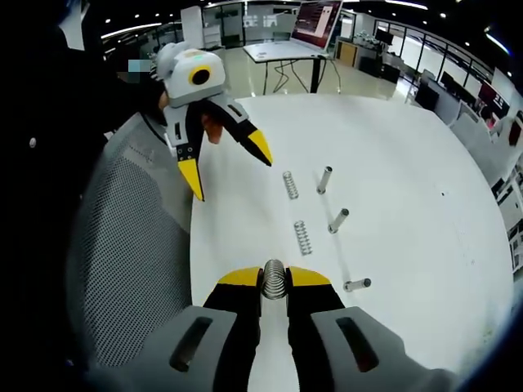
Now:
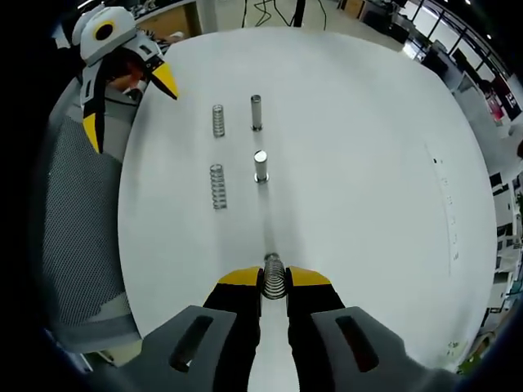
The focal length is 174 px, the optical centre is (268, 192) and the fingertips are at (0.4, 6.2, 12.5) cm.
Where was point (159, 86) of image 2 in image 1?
[251, 150]
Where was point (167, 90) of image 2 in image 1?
[262, 156]
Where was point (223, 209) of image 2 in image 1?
[308, 254]
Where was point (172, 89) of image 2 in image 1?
[267, 156]
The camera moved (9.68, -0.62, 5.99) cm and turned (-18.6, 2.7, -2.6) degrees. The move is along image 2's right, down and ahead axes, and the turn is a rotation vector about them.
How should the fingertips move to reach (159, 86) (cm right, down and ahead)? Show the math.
In image 1: (251, 150)
Lens distortion: too large to triangulate
Depth by eye ~ 14.1 cm
Right of the camera ~ -12.4 cm
Down from the camera ~ -12.2 cm
From the fingertips = (right, down, depth) - fingertips = (-12.4, -12.2, 14.1) - (0.4, 6.2, 12.5) = (-12.8, -18.4, 1.6) cm
Between the fingers? no
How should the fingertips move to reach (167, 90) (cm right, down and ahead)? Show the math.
In image 1: (262, 156)
Lens distortion: too large to triangulate
Depth by eye ~ 14.1 cm
Right of the camera ~ -11.0 cm
Down from the camera ~ -11.2 cm
From the fingertips = (right, down, depth) - fingertips = (-11.0, -11.2, 14.1) - (0.4, 6.2, 12.5) = (-11.4, -17.4, 1.6) cm
Between the fingers? no
